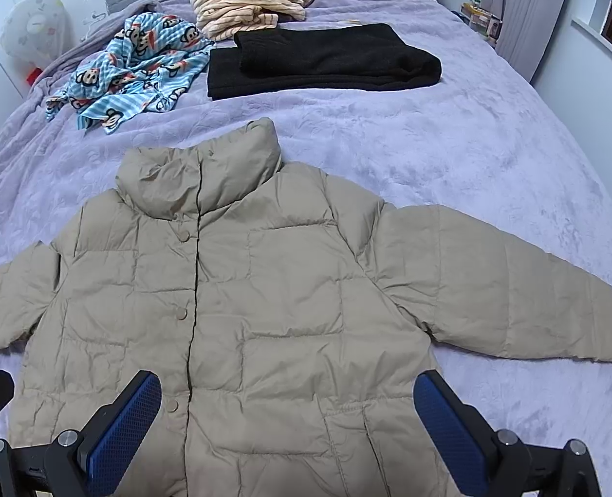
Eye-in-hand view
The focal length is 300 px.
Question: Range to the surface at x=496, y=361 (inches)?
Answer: 10.8 inches

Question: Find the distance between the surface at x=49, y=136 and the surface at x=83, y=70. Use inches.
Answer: 7.5 inches

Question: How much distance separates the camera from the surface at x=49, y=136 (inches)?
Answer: 20.4 inches

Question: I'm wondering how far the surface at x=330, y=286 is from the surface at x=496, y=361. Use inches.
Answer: 8.4 inches

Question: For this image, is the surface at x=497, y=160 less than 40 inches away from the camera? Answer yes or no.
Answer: Yes

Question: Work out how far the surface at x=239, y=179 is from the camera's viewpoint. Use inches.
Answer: 13.8 inches

